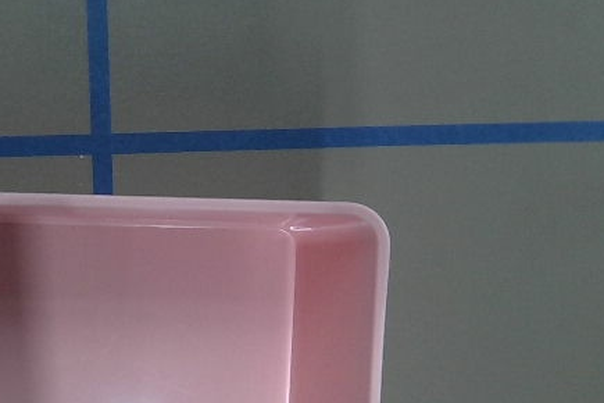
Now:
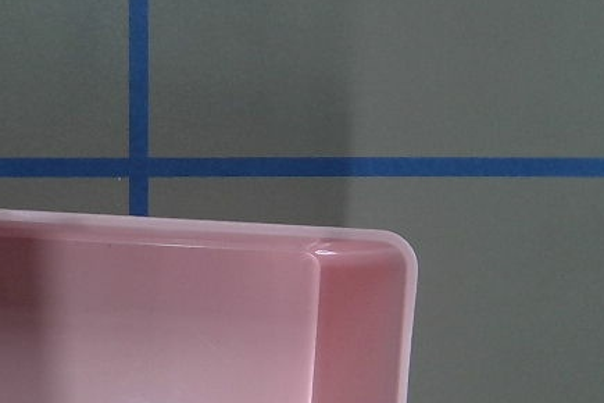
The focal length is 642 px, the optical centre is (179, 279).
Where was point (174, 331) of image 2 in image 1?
[145, 315]
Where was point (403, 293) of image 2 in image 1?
[376, 270]
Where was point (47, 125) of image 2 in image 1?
[4, 102]
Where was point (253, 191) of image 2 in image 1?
[223, 166]
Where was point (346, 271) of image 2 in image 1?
[321, 248]
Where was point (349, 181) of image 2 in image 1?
[322, 153]
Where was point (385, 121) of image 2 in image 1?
[360, 88]
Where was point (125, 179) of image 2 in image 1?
[88, 157]
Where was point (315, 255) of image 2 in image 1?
[290, 231]
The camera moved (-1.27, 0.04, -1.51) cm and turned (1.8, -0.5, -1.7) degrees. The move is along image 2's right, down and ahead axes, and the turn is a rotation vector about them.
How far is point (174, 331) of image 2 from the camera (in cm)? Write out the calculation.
In image 1: (145, 315)
Lens distortion: small
With the camera's turn undone = (145, 315) rotated by (-1.8, 0.5, 1.7) degrees = (149, 334)
Disparity in x = 149 - 174 = -25 px
Pixels from centre = 149 - 179 = -30 px
Depth = (focal length * move right - pixels from centre * move ahead) / disparity = (642 * (-1.27) - (-30) * (-1.51)) / (-25) = (-815.34 - 45.3) / (-25) = -860.64 / (-25) = 34.4 cm
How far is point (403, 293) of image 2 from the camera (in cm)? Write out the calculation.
In image 1: (376, 270)
Lens distortion: small
With the camera's turn undone = (376, 270) rotated by (-1.8, 0.5, 1.7) degrees = (382, 296)
Disparity in x = 382 - 403 = -21 px
Pixels from centre = 382 - 179 = 203 px
Depth = (focal length * move right - pixels from centre * move ahead) / disparity = (642 * (-1.27) - 203 * (-1.51)) / (-21) = (-815.34 - (-306.53)) / (-21) = -508.81 / (-21) = 24.2 cm
